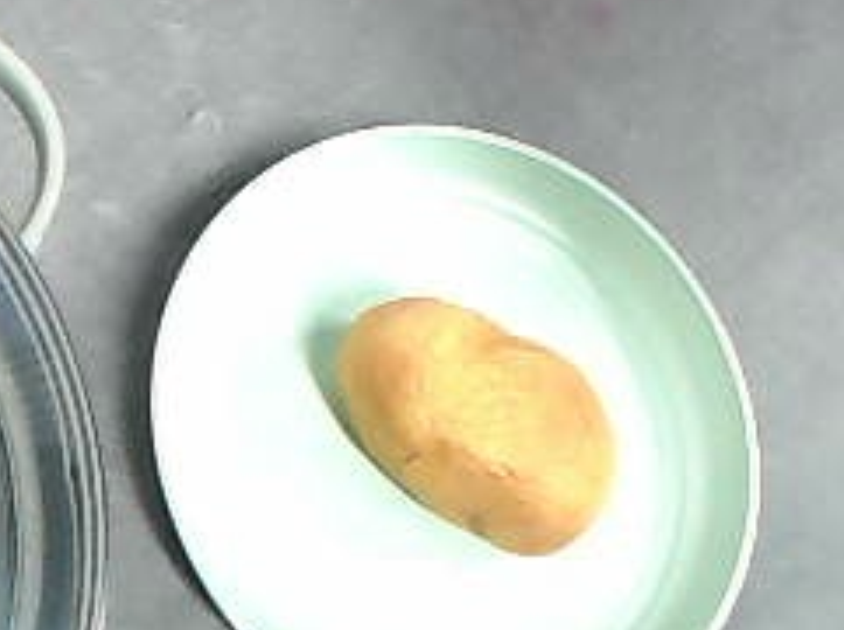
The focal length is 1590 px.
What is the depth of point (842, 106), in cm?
60.8
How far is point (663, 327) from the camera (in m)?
0.540
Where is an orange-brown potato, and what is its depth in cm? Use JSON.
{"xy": [474, 414], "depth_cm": 47.2}
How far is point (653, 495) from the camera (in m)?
0.533
